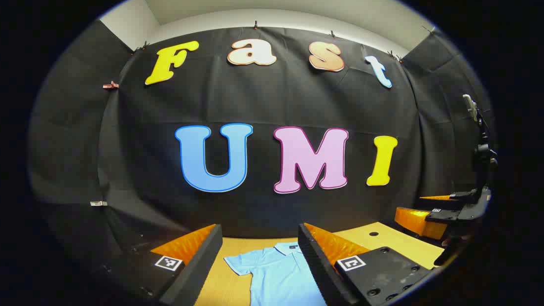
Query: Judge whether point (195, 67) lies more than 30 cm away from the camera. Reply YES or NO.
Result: YES
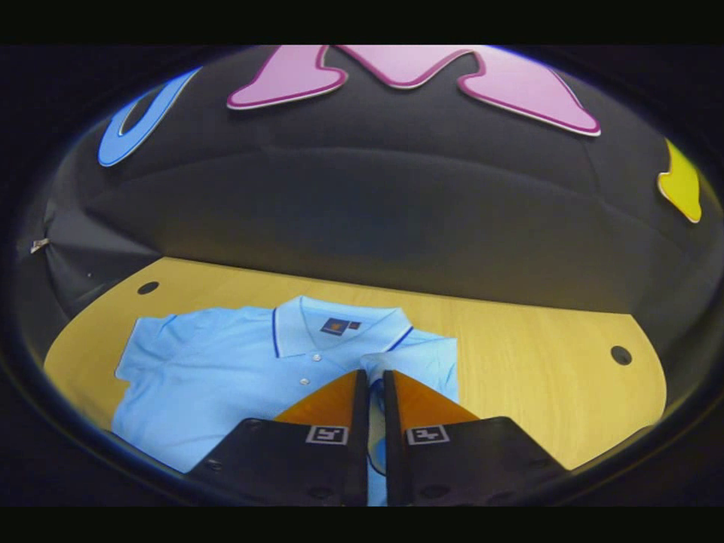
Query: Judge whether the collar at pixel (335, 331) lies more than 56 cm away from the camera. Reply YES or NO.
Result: NO
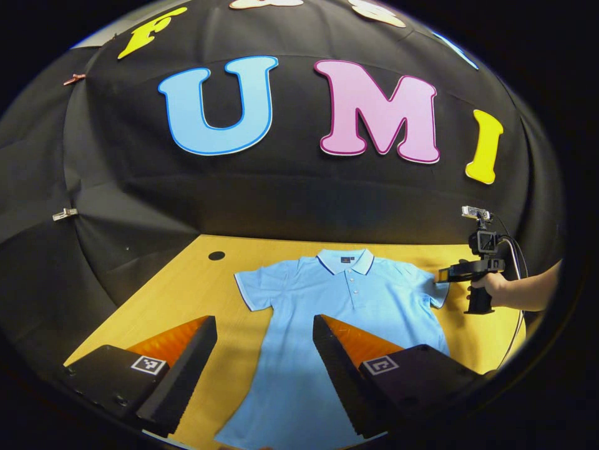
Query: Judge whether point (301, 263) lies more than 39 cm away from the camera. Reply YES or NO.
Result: YES
